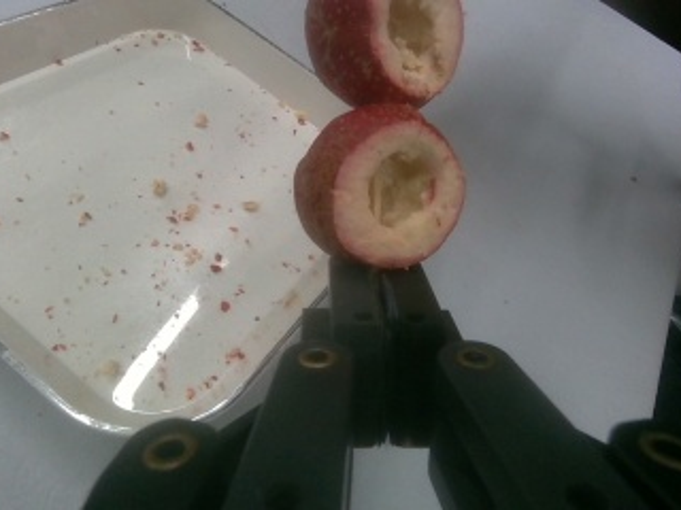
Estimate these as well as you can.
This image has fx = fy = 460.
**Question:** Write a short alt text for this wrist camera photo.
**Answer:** Two hollowed-out red fruits beside a white tray, with dark gripper jaws in the foreground.

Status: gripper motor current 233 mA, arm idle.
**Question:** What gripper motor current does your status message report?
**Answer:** 233 mA

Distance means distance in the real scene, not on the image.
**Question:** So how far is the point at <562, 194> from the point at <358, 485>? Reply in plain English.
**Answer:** It's about 177 millimeters.

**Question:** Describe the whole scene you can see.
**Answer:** Your dark gripper fingers reach up from the bottom of the view toward two red-skinned, pale-fleshed round fruits with hollowed centres. To the left is a shallow white tray sprinkled with reddish and tan bits, and everything rests over a pale grey-white surface.

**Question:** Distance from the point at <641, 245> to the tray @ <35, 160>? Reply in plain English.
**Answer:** That's roughly 268 millimeters.

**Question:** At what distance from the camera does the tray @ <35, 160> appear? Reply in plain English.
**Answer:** Looks like 151 millimeters.

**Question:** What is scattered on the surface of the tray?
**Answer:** Small red and pale tan crumbs are scattered on the tray.

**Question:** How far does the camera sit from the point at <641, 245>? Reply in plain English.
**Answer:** Approximately 235 millimeters.

